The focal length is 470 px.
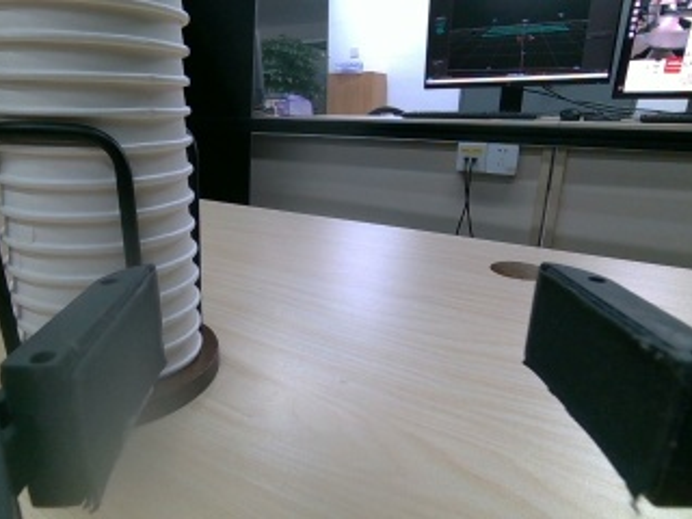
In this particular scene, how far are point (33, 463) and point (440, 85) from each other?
191.2cm

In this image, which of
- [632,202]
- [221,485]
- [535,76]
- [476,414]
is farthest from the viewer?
[535,76]

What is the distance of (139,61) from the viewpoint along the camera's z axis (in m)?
0.18

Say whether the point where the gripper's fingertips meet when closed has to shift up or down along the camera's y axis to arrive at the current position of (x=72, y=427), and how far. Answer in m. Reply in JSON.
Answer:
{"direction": "down", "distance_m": 0.017}

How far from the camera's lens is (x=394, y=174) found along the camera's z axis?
1582mm

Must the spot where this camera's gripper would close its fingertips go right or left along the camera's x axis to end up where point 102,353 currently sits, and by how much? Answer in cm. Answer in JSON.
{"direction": "left", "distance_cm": 3.7}

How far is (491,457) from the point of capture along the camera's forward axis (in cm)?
19.6

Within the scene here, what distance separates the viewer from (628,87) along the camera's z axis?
4.836 ft

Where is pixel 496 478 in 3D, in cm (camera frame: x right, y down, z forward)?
(5.7, 8.4, 18.5)

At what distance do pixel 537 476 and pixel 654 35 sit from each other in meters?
1.63

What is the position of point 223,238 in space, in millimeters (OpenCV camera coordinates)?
(-132, -22, 496)

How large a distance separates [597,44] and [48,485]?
1.79 meters

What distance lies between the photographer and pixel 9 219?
0.18 m

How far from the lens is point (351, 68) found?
4.79 metres

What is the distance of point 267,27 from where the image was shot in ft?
15.74

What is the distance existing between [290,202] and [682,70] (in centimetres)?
126.6

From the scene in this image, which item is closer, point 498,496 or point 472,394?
point 498,496

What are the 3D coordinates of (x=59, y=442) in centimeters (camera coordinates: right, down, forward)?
(-4.1, 2.6, 6.3)

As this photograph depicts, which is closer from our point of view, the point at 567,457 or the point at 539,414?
the point at 567,457

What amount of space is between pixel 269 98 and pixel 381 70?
300.4 centimetres

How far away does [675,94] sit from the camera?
55.93 inches

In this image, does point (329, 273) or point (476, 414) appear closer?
point (476, 414)

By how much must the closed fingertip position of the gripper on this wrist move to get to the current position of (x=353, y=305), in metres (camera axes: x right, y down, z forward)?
(0.006, 0.027, 0.227)

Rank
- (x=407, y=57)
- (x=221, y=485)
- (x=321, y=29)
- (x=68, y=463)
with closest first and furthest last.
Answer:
(x=68, y=463)
(x=221, y=485)
(x=407, y=57)
(x=321, y=29)

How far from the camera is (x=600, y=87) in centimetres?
160.0

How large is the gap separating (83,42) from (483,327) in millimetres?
267

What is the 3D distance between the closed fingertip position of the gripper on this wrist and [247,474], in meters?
0.11
